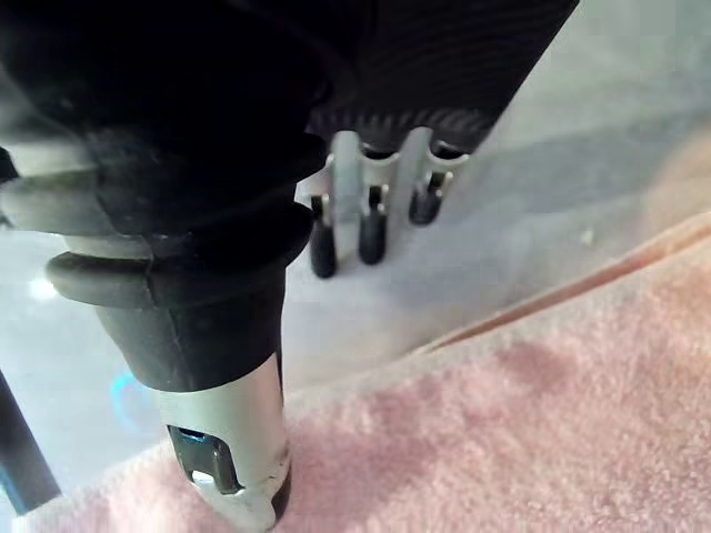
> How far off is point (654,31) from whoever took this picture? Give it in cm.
14.8
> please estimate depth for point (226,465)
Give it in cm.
8.0
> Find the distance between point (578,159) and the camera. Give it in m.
0.154
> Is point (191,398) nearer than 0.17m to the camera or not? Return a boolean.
true
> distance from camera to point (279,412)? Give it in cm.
8.6
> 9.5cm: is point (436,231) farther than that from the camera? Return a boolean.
true
